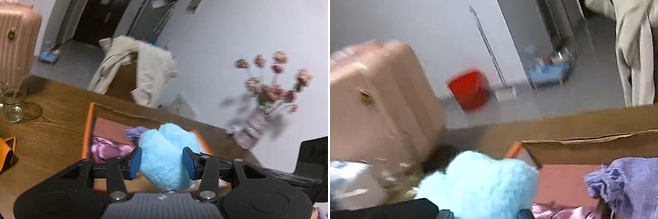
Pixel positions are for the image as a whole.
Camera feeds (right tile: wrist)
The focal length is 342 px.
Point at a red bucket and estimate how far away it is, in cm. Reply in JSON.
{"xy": [467, 89], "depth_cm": 297.0}
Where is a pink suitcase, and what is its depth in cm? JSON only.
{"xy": [365, 105], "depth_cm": 56.6}
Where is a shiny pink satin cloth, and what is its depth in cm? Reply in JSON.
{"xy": [561, 214], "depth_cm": 32.6}
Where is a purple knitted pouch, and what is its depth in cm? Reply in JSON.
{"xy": [653, 192], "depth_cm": 31.2}
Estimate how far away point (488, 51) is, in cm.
288.1
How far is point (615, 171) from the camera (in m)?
0.334
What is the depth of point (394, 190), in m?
0.574
